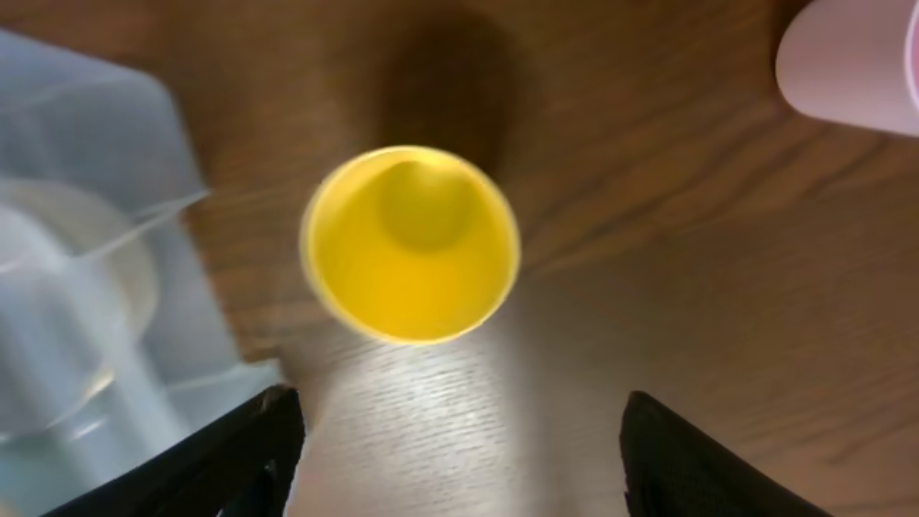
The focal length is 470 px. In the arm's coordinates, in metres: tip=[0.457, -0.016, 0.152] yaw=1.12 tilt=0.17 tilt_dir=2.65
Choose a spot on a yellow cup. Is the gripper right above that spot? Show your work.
Yellow cup: pixel (409, 243)
Going straight down, the gripper lands at: (454, 251)
Gap right in the picture: about -0.024 m
Gap up in the picture: about 0.002 m
Picture right, in the arm's axes = (cos(yaw), sin(yaw)) = (cos(1.12), sin(1.12)) = (0.436, 0.900)
Picture up, in the arm's axes = (-sin(yaw), cos(yaw)) = (-0.900, 0.436)
Move = gap right * picture right + gap up * picture up = -0.024 * (0.436, 0.900) + 0.002 * (-0.900, 0.436) = (-0.012, -0.021) m
Target = tip + move = (0.457, -0.016) + (-0.012, -0.021) = (0.445, -0.037) m
Length of the move = sqrt((-0.012)^2 + (-0.021)^2) = 0.024 m
Lined up (within 0.02 m)? 0.024 >= 0.02, so no
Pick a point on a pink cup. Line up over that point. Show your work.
Pink cup: pixel (855, 65)
Going straight down, the gripper lands at: (454, 251)
Gap right in the picture: about 0.150 m
Gap up in the picture: about 0.084 m
Picture right, in the arm's axes = (cos(yaw), sin(yaw)) = (cos(1.12), sin(1.12)) = (0.436, 0.900)
Picture up, in the arm's axes = (-sin(yaw), cos(yaw)) = (-0.900, 0.436)
Move = gap right * picture right + gap up * picture up = 0.150 * (0.436, 0.900) + 0.084 * (-0.900, 0.436) = (-0.010, 0.172) m
Target = tip + move = (0.457, -0.016) + (-0.010, 0.172) = (0.447, 0.156) m
Length of the move = sqrt((-0.010)^2 + 0.172^2) = 0.172 m
Lined up already (within 0.02 m)? 0.172 >= 0.02, so no
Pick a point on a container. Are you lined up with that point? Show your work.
Container: pixel (86, 173)
Going straight down, the gripper lands at: (454, 251)
Gap right in the picture: about -0.192 m
Gap up in the picture: about 0.038 m
Picture right, in the arm's axes = (cos(yaw), sin(yaw)) = (cos(1.12), sin(1.12)) = (0.436, 0.900)
Picture up, in the arm's axes = (-sin(yaw), cos(yaw)) = (-0.900, 0.436)
Move = gap right * picture right + gap up * picture up = -0.192 * (0.436, 0.900) + 0.038 * (-0.900, 0.436) = (-0.118, -0.156) m
Target = tip + move = (0.457, -0.016) + (-0.118, -0.156) = (0.339, -0.172) m
Length of the move = sqrt((-0.118)^2 + (-0.156)^2) = 0.196 m
Lined up (within 0.02 m)? 0.196 >= 0.02, so no
